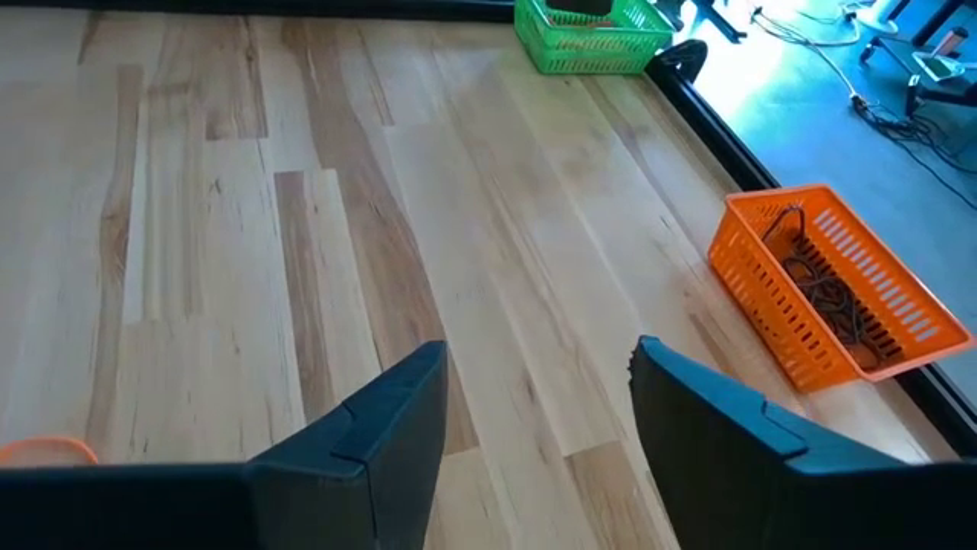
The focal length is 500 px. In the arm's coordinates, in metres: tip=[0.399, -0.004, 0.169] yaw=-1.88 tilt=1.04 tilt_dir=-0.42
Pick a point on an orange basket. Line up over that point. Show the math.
Orange basket: pixel (796, 223)
Spot straight below the gripper: (453, 529)
Error right in the image: about 0.268 m
Error up in the image: about 0.235 m
Image right, in the arm's axes = (cos(yaw), sin(yaw)) = (cos(-1.88), sin(-1.88)) = (-0.304, -0.953)
Image up, in the arm's axes = (-sin(yaw), cos(yaw)) = (0.953, -0.304)
Move = error right * image right + error up * image up = 0.268 * (-0.304, -0.953) + 0.235 * (0.953, -0.304) = (0.142, -0.327) m
New position = tip + move = (0.399, -0.004) + (0.142, -0.327) = (0.541, -0.331) m
Distance to move = sqrt(0.142^2 + (-0.327)^2) = 0.357 m
Lined up before the move (within 0.02 m)? 0.357 >= 0.02, so no
